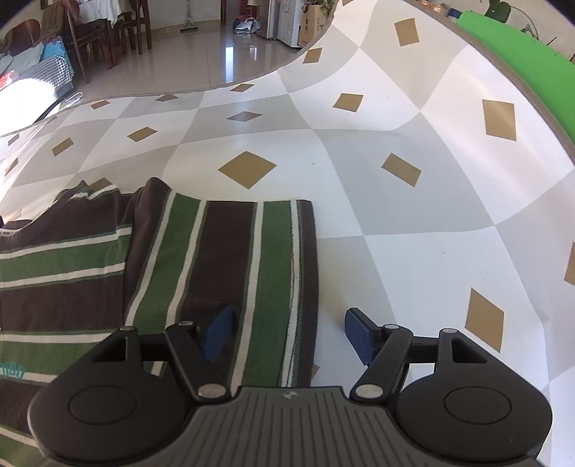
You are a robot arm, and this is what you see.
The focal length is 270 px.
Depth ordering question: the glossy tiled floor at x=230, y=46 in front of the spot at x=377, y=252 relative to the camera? no
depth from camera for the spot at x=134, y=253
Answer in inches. 7.0 in
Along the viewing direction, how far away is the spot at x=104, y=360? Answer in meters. 0.066 m
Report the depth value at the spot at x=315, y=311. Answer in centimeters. 16.7 cm
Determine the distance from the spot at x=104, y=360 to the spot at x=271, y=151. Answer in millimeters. 254 mm
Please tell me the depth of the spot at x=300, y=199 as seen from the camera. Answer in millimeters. 230 mm
